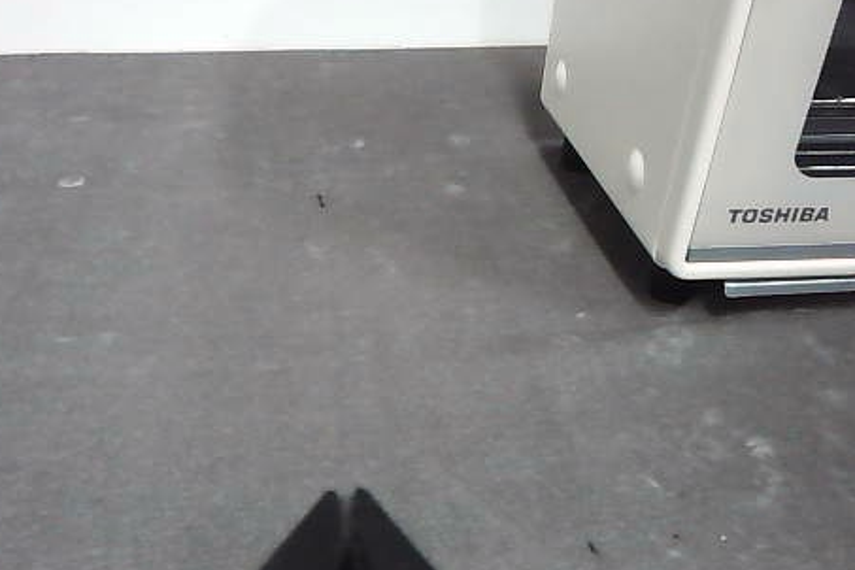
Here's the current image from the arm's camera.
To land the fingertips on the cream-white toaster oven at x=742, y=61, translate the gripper 141 millimetres right, 45 millimetres up and 217 millimetres forward.
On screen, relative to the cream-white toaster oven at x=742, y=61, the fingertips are lower.
